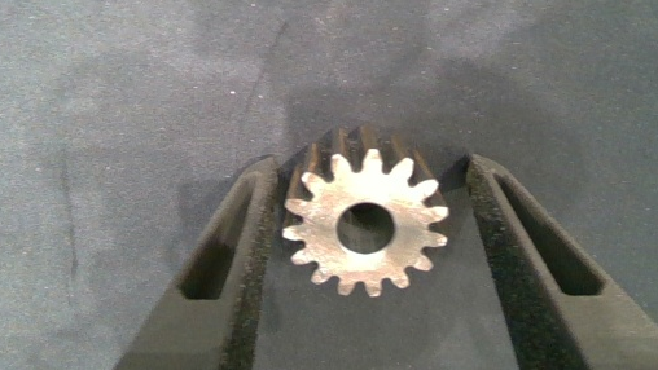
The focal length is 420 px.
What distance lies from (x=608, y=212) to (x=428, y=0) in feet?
0.283

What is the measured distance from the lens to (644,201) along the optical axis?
12.8 cm

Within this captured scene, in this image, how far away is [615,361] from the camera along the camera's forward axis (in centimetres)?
6.4

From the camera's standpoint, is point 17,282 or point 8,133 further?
point 17,282

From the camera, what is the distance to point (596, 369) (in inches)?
2.47

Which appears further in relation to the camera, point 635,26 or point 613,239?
point 613,239

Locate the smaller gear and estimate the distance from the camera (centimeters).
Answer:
(364, 225), 11.6 centimeters

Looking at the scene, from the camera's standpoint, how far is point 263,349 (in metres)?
0.153

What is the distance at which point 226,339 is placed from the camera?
0.227 feet

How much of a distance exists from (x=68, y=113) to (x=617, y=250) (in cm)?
17.3

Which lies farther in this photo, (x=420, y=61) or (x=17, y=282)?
(x=17, y=282)

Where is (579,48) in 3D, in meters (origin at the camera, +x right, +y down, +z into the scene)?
(0.066, -0.036, 0.110)

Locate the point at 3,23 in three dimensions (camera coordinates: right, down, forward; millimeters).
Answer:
(-85, -42, 110)

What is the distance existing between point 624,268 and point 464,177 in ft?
0.218

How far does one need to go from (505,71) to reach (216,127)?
3.19 inches

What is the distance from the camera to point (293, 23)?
10.9 cm

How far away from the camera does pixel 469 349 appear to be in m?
0.153

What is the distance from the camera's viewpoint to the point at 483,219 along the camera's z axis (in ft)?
0.350
